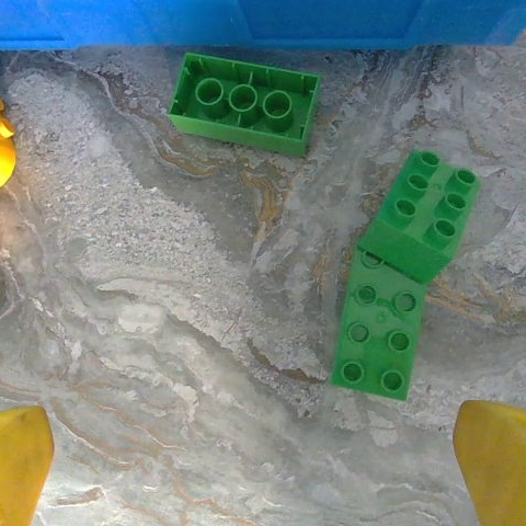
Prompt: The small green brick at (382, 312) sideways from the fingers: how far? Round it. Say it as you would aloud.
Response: right five centimetres

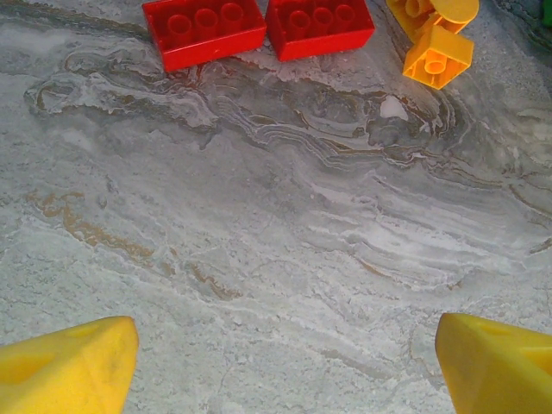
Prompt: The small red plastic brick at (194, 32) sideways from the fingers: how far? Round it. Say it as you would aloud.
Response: left five centimetres

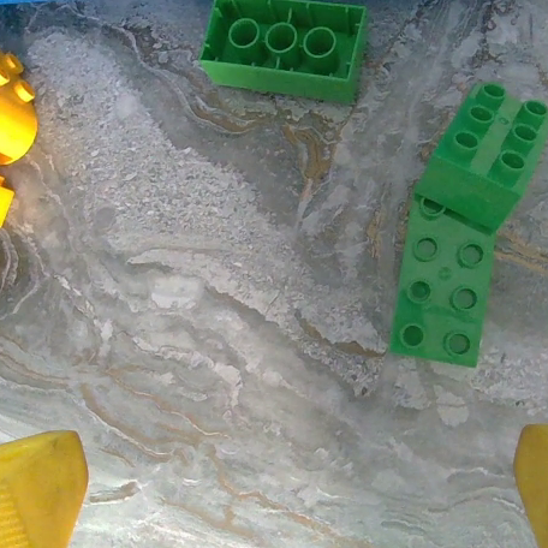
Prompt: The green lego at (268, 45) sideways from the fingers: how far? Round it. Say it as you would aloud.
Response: left one centimetre

